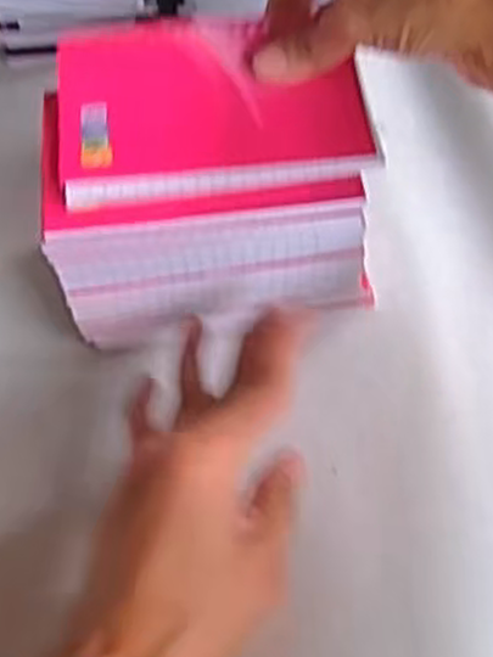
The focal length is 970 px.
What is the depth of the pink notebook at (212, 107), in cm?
41.5
